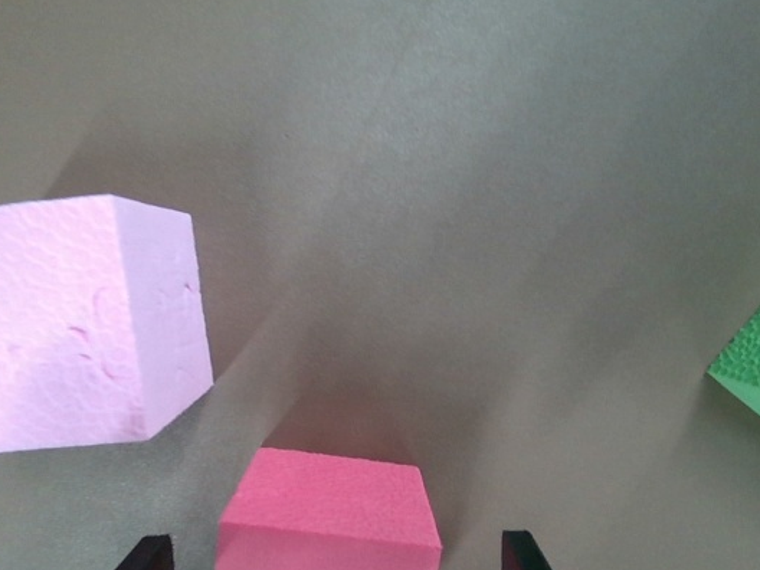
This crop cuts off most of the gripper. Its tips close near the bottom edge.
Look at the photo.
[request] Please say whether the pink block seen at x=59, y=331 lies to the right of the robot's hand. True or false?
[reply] False
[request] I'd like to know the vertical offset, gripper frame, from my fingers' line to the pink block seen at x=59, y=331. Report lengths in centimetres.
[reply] 6.5 cm up
